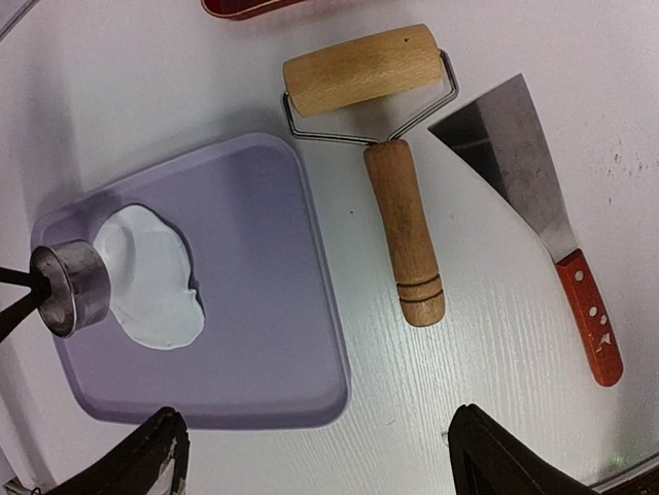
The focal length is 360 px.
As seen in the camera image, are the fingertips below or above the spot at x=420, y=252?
below
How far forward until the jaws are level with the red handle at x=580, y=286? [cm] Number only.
10.5
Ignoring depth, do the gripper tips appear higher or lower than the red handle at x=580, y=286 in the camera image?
lower
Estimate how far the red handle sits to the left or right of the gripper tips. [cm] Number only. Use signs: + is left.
-17.5
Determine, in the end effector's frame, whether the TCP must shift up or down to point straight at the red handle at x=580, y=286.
down
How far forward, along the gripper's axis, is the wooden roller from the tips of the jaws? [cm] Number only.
15.2
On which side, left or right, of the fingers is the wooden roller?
right
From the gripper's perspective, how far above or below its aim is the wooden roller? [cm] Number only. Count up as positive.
+9.9
